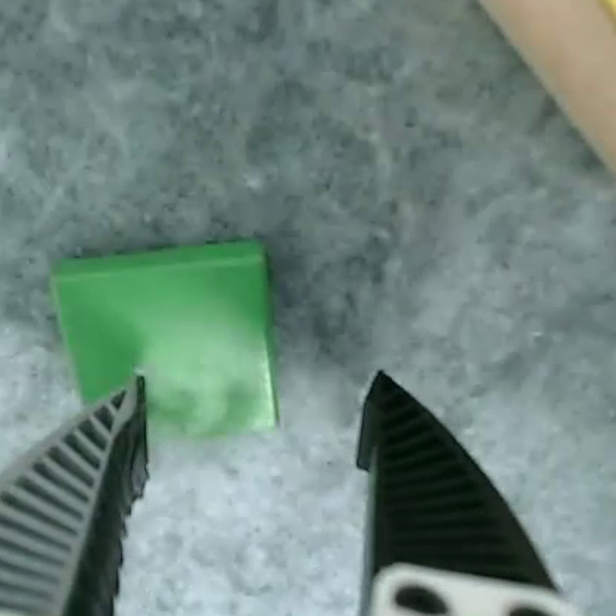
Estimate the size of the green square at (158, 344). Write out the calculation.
Real size: about 3.6 cm
Opposite edges: (71, 353), (271, 333)
Size in pixels = sqrt((271 - 71)^2 + (353 - 333)^2) = 201 px
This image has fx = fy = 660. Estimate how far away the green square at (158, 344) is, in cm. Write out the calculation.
Depth = focal length * real size / size in pixels = 660 * 3.6 / 201 = 11.8 cm
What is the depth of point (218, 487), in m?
0.143
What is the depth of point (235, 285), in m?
0.115
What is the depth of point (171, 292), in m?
0.116
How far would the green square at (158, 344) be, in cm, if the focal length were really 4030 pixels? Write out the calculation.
Depth = focal length * real size / size in pixels = 4030 * 3.6 / 201 = 72.2 cm
